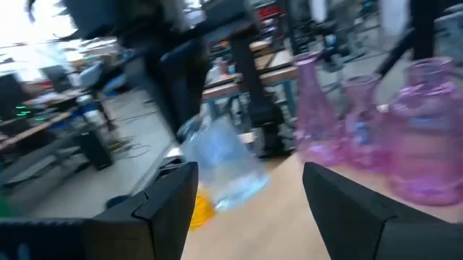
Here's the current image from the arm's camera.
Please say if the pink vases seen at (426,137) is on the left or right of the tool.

Pretty sure it's right.

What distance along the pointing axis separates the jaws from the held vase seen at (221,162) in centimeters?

About 8.6 cm, forward only.

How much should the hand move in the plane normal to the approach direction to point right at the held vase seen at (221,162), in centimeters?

In gripper coordinates, pointing the fingers straight at the held vase seen at (221,162) calls for a shift of 2.1 cm left and 4.0 cm down.

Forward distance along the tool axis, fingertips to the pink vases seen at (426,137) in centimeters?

8.5 cm or so.

